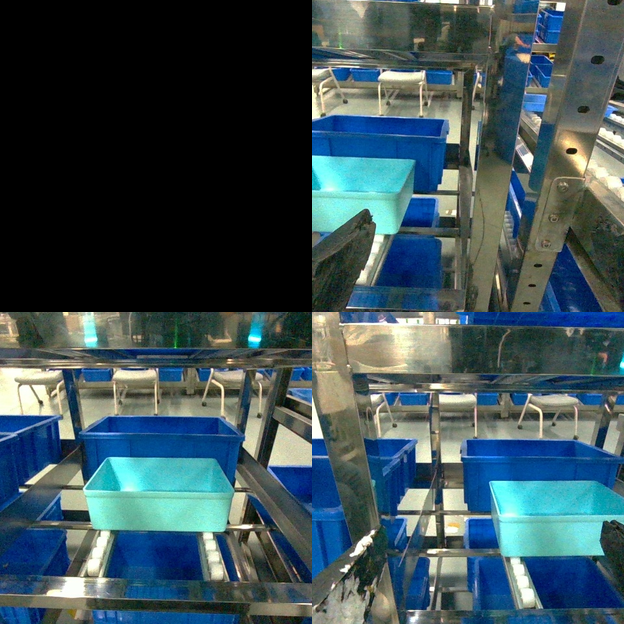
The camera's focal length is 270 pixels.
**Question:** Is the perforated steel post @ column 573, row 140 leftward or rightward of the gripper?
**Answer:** right

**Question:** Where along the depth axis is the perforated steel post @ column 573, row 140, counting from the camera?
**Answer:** ~29.4 centimeters

